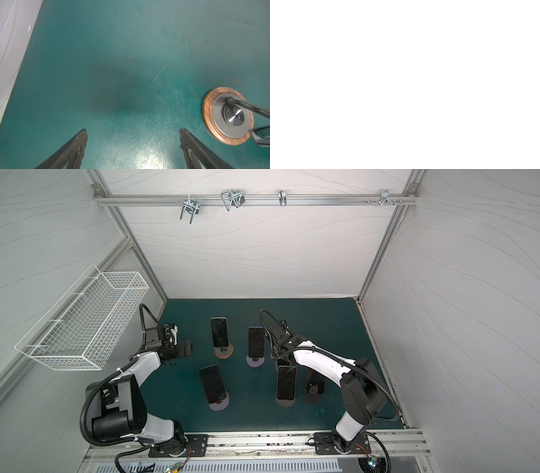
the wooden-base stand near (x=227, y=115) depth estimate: 162 millimetres
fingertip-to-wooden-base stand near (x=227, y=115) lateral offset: 162 millimetres right
